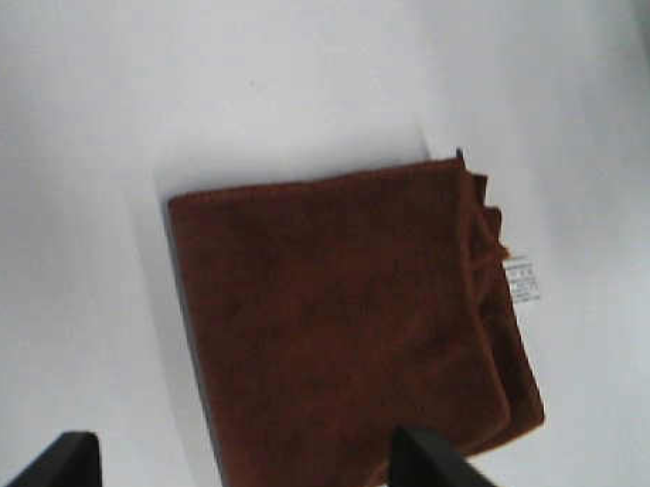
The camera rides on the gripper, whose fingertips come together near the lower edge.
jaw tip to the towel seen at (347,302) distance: 19.7 cm
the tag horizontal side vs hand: Right
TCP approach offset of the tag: 24.2 cm
